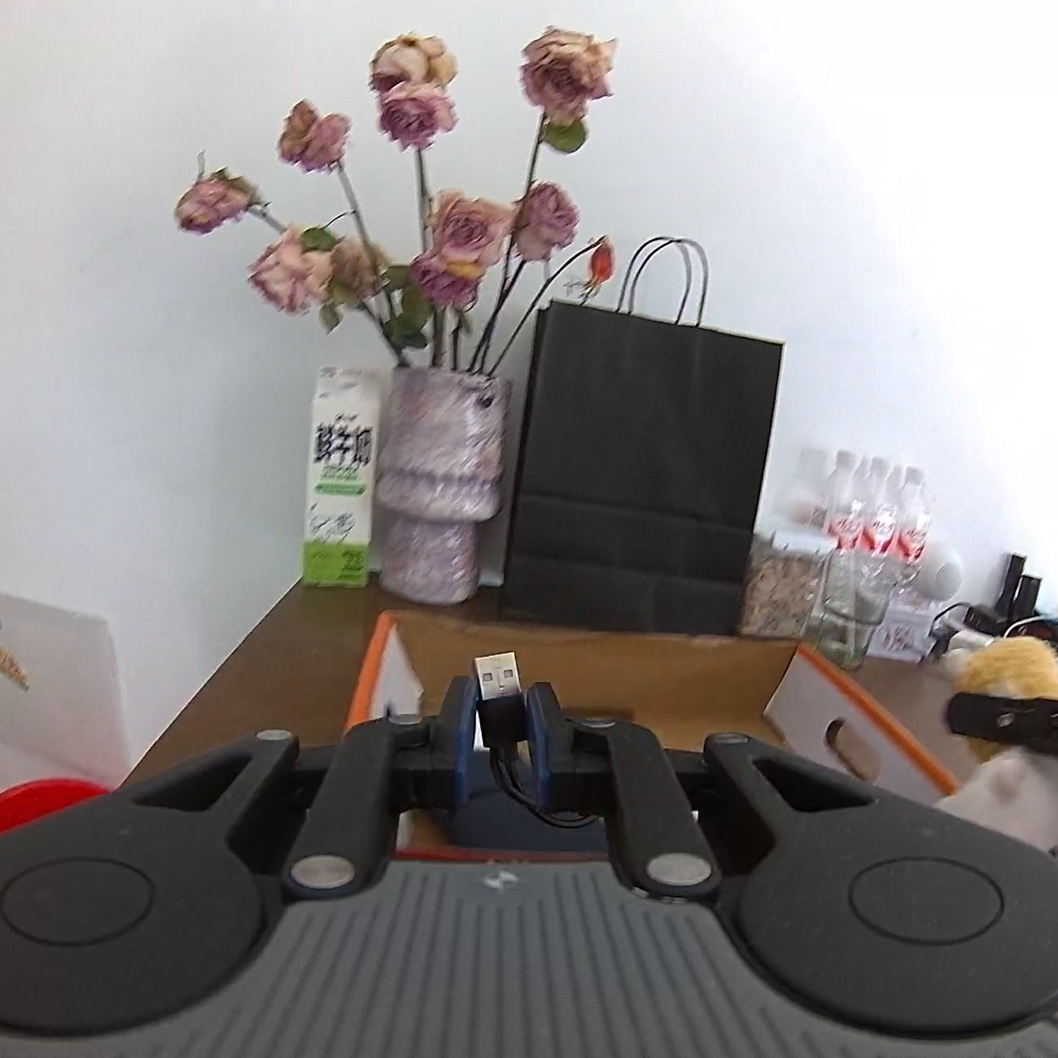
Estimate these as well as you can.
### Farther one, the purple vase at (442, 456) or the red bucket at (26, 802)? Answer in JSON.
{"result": "red bucket"}

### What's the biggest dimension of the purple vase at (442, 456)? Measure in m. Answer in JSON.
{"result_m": 0.243}

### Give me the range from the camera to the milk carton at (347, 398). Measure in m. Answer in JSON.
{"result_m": 0.608}

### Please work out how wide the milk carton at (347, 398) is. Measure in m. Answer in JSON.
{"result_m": 0.072}

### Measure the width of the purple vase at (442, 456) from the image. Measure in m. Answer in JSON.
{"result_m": 0.125}

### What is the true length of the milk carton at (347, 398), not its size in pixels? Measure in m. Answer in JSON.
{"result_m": 0.235}

